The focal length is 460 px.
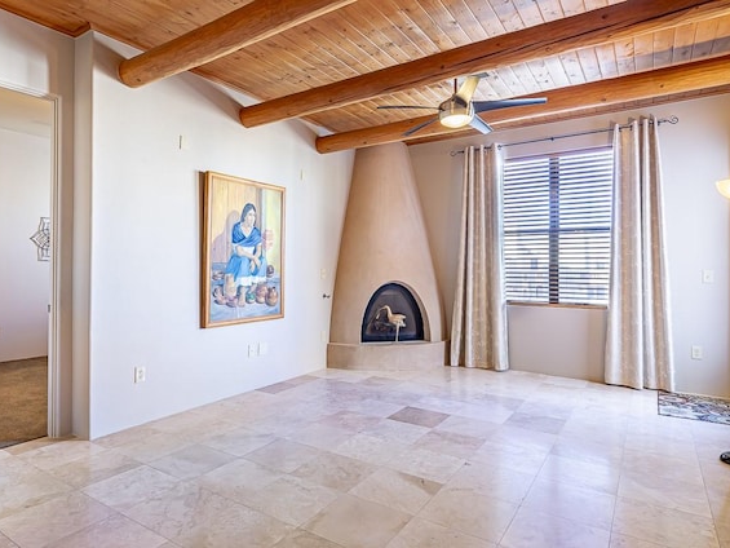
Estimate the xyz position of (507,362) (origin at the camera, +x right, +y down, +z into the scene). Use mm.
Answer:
(1616, 1007, 5299)

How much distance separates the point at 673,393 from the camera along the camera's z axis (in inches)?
172

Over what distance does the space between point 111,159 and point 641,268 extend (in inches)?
184

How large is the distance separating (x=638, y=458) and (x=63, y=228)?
4.05 metres

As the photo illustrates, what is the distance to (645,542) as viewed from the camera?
2003 millimetres

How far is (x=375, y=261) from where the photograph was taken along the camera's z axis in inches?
212

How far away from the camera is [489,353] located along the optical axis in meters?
5.39

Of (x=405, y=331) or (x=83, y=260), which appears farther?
(x=405, y=331)

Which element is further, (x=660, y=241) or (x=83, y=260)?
(x=660, y=241)

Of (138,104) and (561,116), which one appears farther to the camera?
(561,116)

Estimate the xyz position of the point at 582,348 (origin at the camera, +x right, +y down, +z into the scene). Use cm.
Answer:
(231, 79, 497)

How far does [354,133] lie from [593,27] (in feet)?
8.95

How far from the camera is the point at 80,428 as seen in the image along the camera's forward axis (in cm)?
315

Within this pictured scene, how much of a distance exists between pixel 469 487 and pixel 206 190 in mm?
2939

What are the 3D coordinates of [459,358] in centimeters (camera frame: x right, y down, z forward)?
(112, 101, 554)

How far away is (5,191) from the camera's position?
552 centimetres

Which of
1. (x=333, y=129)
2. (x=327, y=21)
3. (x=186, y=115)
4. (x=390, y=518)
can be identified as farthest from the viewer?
(x=333, y=129)

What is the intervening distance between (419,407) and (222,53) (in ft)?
9.82

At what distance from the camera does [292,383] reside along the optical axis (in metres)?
4.64

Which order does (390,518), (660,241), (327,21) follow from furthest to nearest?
(660,241) > (327,21) > (390,518)

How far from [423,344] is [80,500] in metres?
3.76

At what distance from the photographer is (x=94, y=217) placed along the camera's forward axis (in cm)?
309

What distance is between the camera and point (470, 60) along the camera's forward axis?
3.02 metres
